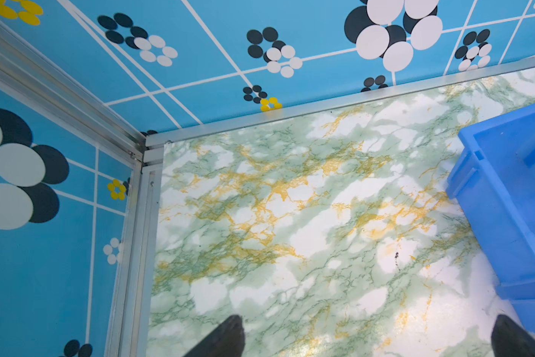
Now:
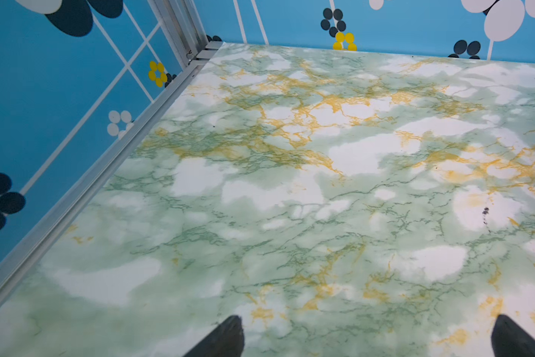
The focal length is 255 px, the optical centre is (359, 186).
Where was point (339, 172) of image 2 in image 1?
[301, 256]
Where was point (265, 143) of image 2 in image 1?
[244, 249]
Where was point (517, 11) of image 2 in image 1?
[407, 49]
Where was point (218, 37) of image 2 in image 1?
[153, 131]
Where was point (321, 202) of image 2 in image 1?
[296, 285]
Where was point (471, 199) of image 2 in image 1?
[387, 249]
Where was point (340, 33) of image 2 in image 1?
[264, 99]
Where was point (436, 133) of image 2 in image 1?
[360, 197]
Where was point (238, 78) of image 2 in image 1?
[196, 187]
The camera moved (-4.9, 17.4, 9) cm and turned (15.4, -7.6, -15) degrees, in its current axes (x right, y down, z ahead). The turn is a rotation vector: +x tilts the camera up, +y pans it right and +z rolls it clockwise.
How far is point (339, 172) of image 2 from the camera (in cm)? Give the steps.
Match in image 1: (301, 256)
Lens distortion: small
Corrected for the turn = (301, 256) rotated by (-15.4, 7.6, 15) degrees = (304, 318)
Parallax in y = 318 - 172 = 146 px
Pixels from centre = 318 - 186 = 132 px
Depth = (focal length * move down - pixels from centre * move ahead) / parallax = (255 * 17.4 - 132 * 9) / 146 = (4437 - 1188) / 146 = 3249 / 146 = 22.3 cm
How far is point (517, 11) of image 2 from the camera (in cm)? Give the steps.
Match in image 1: (407, 49)
Lens distortion: small, but non-square pixels can throw off triangulation
Depth ~ 36.9 cm
